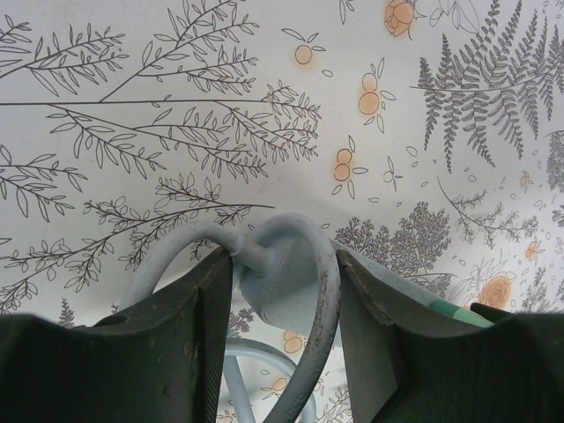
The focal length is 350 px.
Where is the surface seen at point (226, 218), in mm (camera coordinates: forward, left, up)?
(154, 23, -3)

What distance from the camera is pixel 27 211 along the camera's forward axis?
0.394 ft

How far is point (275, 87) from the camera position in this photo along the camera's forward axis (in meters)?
0.150

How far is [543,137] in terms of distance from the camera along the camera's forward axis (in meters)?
0.248

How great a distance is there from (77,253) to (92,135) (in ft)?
0.148

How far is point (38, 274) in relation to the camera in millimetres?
126

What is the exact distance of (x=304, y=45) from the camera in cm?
15.1

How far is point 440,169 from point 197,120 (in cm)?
14.8

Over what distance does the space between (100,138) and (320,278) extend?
0.096 meters

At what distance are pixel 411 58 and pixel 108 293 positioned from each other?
7.19 inches

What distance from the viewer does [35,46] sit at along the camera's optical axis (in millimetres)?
111

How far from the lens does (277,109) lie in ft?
0.501

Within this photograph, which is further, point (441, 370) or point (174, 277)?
point (174, 277)

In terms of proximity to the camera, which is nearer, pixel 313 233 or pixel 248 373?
pixel 313 233

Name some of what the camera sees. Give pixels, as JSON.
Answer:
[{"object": "cord", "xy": [176, 242]}]

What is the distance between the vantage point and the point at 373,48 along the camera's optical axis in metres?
0.167

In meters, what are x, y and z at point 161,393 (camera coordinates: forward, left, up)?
(0.067, 0.023, -0.035)

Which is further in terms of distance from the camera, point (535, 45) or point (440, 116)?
point (535, 45)
